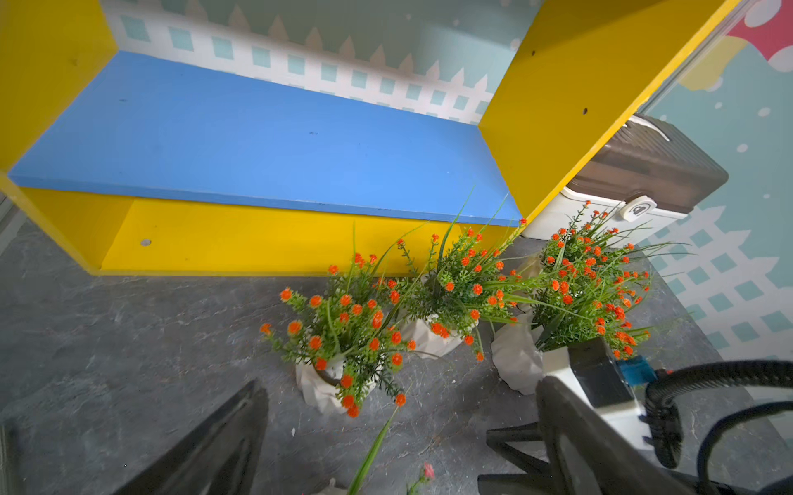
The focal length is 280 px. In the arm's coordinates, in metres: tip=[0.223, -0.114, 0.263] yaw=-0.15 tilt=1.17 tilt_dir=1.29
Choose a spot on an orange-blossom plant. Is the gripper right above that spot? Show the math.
Orange-blossom plant: pixel (340, 327)
Spot straight below the gripper: (326, 453)
Gap right in the image ~ -0.016 m (measured in the arm's xy plane; from this camera angle, the point appears right of the landing spot)
Gap up in the image ~ 0.060 m
Image right, in the arm's axes = (cos(yaw), sin(yaw)) = (cos(-0.15), sin(-0.15)) = (0.989, -0.149)
Image up, in the arm's axes = (-sin(yaw), cos(yaw)) = (0.149, 0.989)
Move = gap right * image right + gap up * image up = -0.016 * (0.989, -0.149) + 0.060 * (0.149, 0.989) = (-0.007, 0.062) m
New position = tip + move = (0.223, -0.114) + (-0.007, 0.062) = (0.216, -0.052) m
Length of the move = sqrt((-0.007)**2 + 0.062**2) = 0.062 m
Lined up (within 0.02 m)? 0.062 >= 0.02, so no
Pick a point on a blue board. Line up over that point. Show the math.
Blue board: pixel (169, 129)
Spot straight below the gripper: (326, 453)
Gap right in the image ~ -0.207 m
Gap up in the image ~ 0.233 m
Image right, in the arm's axes = (cos(yaw), sin(yaw)) = (cos(-0.15), sin(-0.15)) = (0.989, -0.149)
Image up, in the arm's axes = (-sin(yaw), cos(yaw)) = (0.149, 0.989)
Move = gap right * image right + gap up * image up = -0.207 * (0.989, -0.149) + 0.233 * (0.149, 0.989) = (-0.170, 0.261) m
New position = tip + move = (0.223, -0.114) + (-0.170, 0.261) = (0.053, 0.147) m
Length of the move = sqrt((-0.170)**2 + 0.261**2) = 0.311 m
Already lined up (within 0.02 m)? 0.311 >= 0.02, so no
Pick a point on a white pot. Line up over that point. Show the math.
White pot: pixel (516, 354)
Spot straight below the gripper: (326, 453)
Gap right in the image ~ 0.217 m
Gap up in the image ~ 0.096 m
Image right, in the arm's axes = (cos(yaw), sin(yaw)) = (cos(-0.15), sin(-0.15)) = (0.989, -0.149)
Image up, in the arm's axes = (-sin(yaw), cos(yaw)) = (0.149, 0.989)
Move = gap right * image right + gap up * image up = 0.217 * (0.989, -0.149) + 0.096 * (0.149, 0.989) = (0.229, 0.063) m
New position = tip + move = (0.223, -0.114) + (0.229, 0.063) = (0.452, -0.051) m
Length of the move = sqrt(0.229**2 + 0.063**2) = 0.238 m
Already lined up (within 0.02 m)? 0.238 >= 0.02, so no
